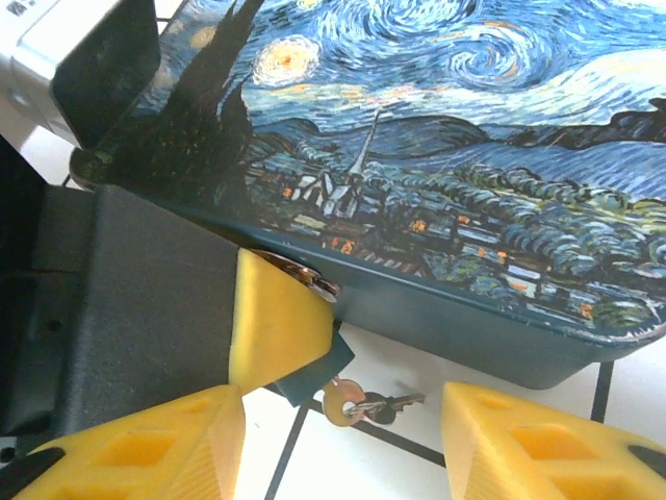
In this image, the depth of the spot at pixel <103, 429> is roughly 7.1 cm.
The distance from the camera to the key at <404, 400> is 15.8 cm.
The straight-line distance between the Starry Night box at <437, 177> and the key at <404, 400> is 9.2 cm.
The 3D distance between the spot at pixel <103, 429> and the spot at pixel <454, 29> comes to 13.6 cm.
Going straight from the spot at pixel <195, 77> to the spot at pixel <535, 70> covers 10.7 cm.
